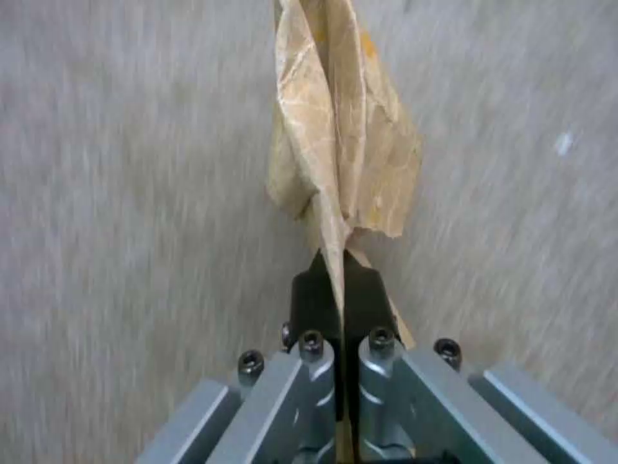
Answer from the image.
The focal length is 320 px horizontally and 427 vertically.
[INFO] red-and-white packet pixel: not found
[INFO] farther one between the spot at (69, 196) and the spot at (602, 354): the spot at (602, 354)
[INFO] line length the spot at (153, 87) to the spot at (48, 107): 0.061 meters
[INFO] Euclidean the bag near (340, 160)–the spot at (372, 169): 0.018 meters
